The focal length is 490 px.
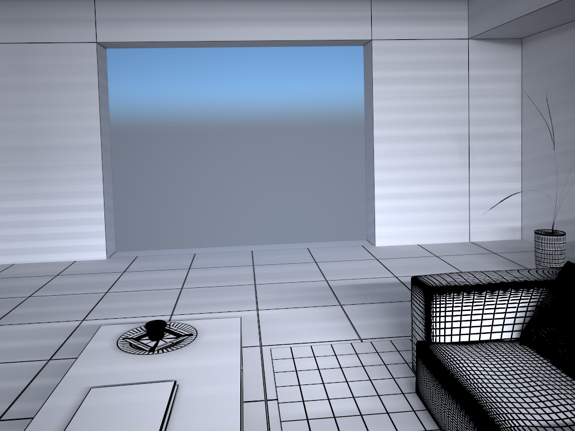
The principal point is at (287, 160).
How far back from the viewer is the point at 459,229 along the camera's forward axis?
5457mm

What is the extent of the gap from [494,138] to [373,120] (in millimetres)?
1370

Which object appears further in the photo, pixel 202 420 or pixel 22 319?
pixel 22 319

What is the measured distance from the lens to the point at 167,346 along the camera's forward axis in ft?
6.67

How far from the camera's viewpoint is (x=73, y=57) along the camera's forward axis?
4.98 meters

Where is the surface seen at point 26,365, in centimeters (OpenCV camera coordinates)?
(-146, 115, 276)

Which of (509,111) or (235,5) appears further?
(509,111)

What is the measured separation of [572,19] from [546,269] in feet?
10.0

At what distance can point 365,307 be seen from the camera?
11.6 ft

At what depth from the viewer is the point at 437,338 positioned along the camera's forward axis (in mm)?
2223

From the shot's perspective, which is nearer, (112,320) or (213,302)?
(112,320)

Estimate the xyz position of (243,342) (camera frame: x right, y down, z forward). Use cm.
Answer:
(-26, 110, 299)

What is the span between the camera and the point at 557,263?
12.2 ft

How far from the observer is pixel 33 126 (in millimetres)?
4981

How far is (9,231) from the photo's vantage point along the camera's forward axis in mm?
5014

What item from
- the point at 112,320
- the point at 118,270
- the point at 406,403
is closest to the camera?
the point at 406,403

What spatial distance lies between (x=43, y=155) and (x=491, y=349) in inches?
177

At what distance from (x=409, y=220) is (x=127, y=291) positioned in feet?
9.81

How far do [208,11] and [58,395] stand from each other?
13.5 ft

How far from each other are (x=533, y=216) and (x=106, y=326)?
181 inches

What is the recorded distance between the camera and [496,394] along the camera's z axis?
5.76 ft

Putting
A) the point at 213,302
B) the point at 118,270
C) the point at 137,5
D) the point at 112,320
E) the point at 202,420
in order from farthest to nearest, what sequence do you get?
the point at 137,5, the point at 118,270, the point at 213,302, the point at 112,320, the point at 202,420

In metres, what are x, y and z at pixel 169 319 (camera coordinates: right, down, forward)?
(-0.81, 1.09, 3.41)
